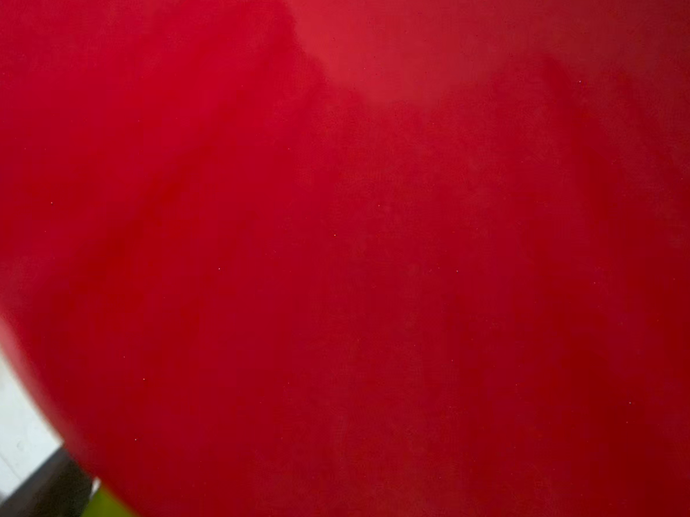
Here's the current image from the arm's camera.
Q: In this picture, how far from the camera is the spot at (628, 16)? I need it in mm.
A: 79
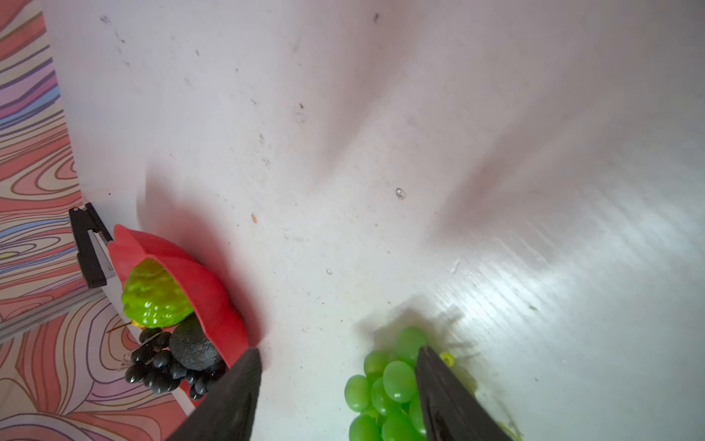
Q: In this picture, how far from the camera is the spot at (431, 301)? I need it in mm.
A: 137
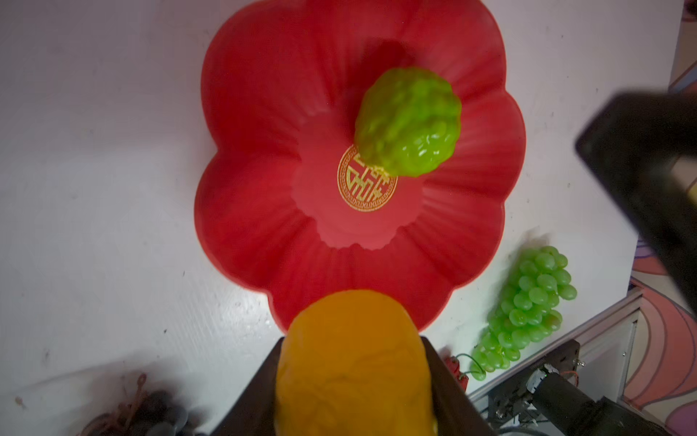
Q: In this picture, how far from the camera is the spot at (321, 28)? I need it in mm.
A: 152
